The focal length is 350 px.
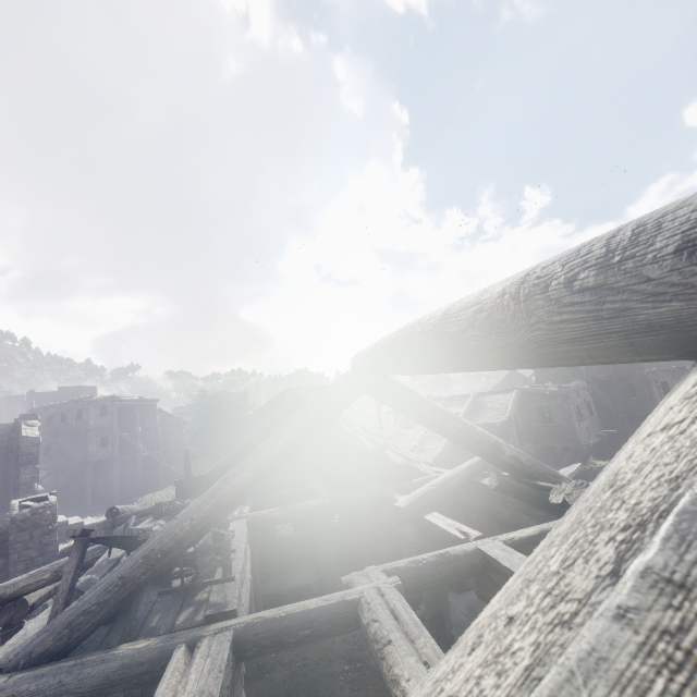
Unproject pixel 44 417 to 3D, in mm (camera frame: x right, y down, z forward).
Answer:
(-29369, 6672, 33625)

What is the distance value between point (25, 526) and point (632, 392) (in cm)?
3838

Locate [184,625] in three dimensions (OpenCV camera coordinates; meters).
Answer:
(-2.12, 3.59, 4.52)

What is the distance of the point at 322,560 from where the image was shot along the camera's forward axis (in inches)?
434

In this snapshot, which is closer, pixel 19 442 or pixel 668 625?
pixel 668 625

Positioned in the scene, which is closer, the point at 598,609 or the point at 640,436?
the point at 598,609

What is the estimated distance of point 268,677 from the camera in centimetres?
802

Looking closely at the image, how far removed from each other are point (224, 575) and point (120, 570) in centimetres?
138

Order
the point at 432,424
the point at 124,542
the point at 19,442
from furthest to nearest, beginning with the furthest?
the point at 19,442, the point at 124,542, the point at 432,424

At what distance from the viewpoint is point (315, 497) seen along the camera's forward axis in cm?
1062

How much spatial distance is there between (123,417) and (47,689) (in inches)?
1507

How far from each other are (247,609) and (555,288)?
659cm

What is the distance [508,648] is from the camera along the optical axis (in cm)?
49

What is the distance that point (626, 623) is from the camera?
16.5 inches

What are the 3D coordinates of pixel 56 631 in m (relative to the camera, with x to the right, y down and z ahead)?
(-3.28, 3.17, 3.90)

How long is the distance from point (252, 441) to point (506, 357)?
13015 mm

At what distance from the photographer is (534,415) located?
18969 mm

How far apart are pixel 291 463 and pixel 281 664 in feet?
20.4

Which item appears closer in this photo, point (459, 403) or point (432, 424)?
point (432, 424)

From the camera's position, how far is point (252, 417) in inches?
2333

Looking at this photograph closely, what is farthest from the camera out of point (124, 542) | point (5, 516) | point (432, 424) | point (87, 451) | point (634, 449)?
point (87, 451)

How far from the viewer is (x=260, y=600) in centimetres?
1029

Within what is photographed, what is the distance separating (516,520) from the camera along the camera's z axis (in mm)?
8133
